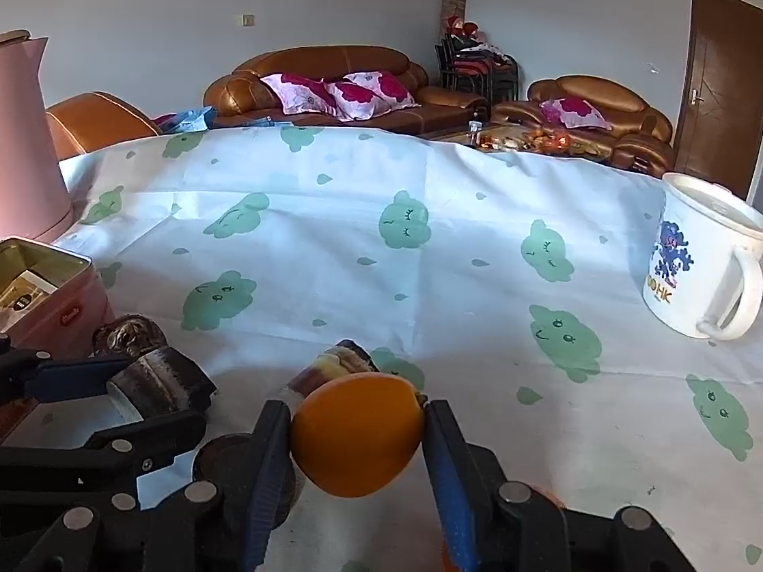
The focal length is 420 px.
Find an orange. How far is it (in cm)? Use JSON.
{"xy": [357, 429], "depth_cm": 10.8}
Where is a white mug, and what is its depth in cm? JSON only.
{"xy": [710, 241], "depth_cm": 19.4}
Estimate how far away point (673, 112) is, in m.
2.70
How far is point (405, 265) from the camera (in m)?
0.30
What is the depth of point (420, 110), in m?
2.82
